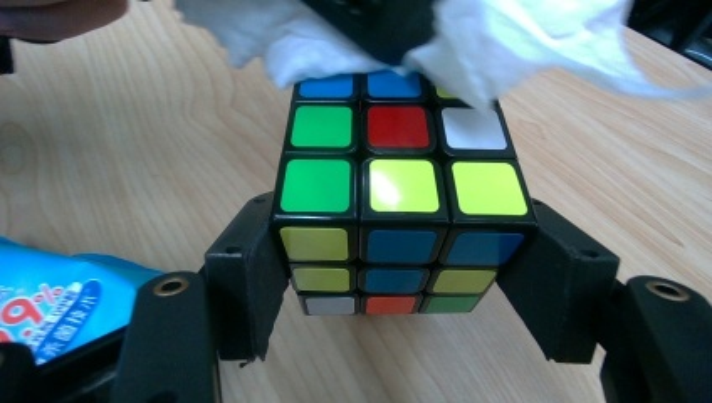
The puzzle cube at (402, 177) and the point at (684, 256) are 20.2 centimeters apart.
Looking through the camera, the point at (281, 74) is about 9.7 centimeters away.
The estimated depth of the puzzle cube at (402, 177) from the camera is 7.1 centimeters.
The distance from the camera to the point at (378, 269) comes out to 8.1 centimeters.
The picture puts the point at (200, 187) at a depth of 19.4 centimeters.
